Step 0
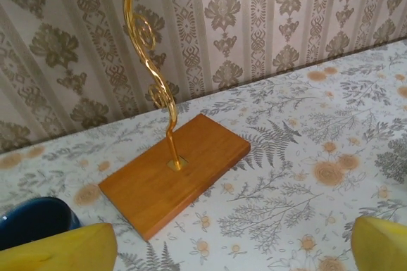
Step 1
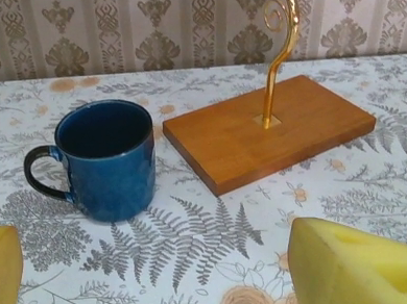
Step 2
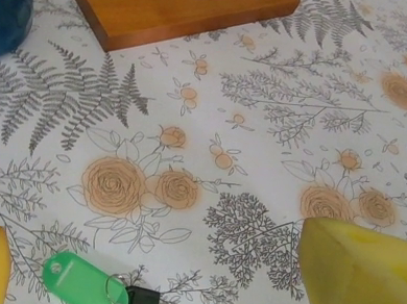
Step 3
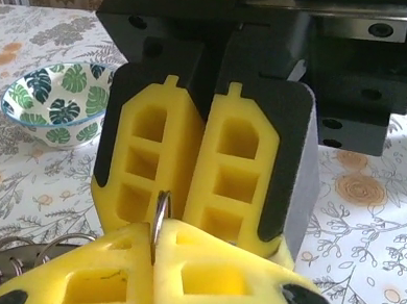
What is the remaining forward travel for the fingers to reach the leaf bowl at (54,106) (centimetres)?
Around 33.2cm.
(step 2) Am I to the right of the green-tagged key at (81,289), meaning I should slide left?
Yes.
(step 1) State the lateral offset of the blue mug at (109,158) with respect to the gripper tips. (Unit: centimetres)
3.3cm left.
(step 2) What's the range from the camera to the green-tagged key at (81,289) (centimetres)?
Around 20.8cm.
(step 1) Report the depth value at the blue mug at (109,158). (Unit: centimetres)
Around 33.1cm.
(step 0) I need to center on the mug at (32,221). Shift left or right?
Left.
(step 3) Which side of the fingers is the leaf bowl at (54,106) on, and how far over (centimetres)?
10.5cm left.
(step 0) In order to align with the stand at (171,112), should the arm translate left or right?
Left.
